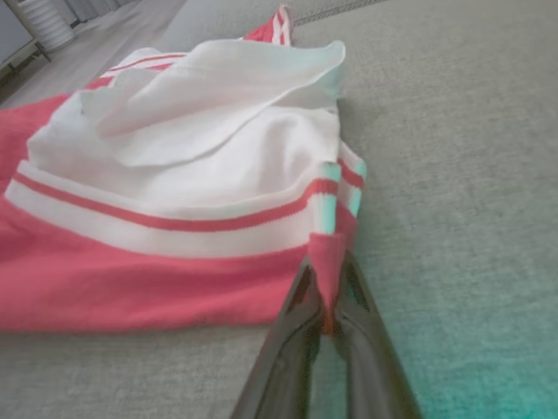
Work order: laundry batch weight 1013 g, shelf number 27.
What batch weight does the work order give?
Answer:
The work order gives a laundry batch weight of 1013 g.
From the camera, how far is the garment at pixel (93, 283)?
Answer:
116 millimetres.
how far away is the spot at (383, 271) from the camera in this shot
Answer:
97 millimetres.
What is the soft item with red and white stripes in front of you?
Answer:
It is a piece of striped fabric, possibly a garment.
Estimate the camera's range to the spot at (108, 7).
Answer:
3400 millimetres.
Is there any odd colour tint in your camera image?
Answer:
Yes, there is a teal tint towards the lower right of the image.
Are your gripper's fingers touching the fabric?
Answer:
Yes, they are.
